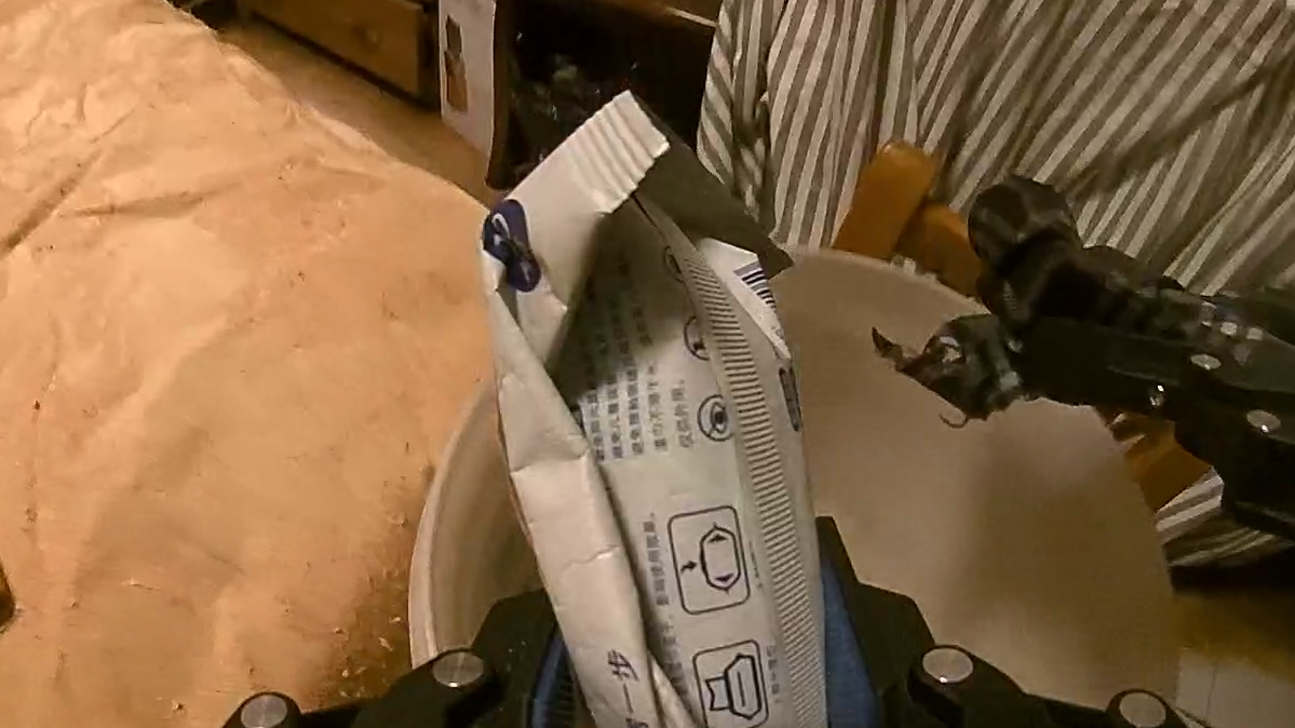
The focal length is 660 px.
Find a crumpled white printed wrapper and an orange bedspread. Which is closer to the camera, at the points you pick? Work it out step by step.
Crumpled white printed wrapper: pixel (689, 536), depth ≈ 8.6 cm
Orange bedspread: pixel (160, 341), depth ≈ 18.8 cm
Depths: 8.6 < 18.8
Closer: crumpled white printed wrapper
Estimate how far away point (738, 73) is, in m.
0.660
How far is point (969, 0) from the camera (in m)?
0.492
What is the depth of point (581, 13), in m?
0.720
